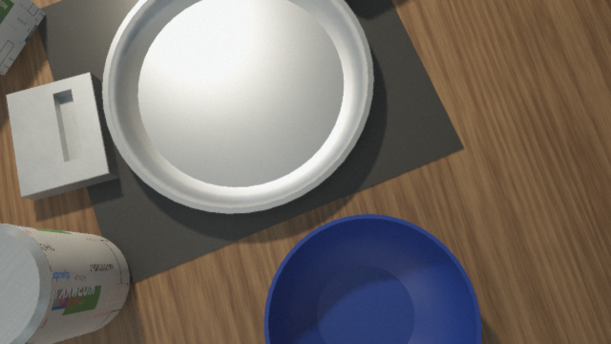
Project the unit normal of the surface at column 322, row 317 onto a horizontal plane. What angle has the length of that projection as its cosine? 89 degrees
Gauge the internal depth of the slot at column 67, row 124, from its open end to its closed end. 9 millimetres
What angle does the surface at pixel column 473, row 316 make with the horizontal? 79 degrees
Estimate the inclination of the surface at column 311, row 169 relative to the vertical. 63 degrees
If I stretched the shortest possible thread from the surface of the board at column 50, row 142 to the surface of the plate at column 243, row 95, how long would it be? 6 millimetres
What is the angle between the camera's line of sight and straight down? 11 degrees
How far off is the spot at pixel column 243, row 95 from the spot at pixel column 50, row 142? 155 millimetres
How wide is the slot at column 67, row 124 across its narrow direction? 15 millimetres
